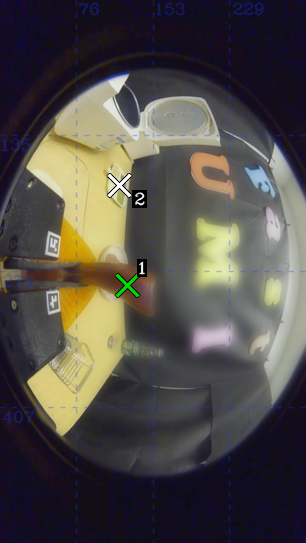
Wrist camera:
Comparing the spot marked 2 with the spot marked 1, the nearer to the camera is the spot marked 1.
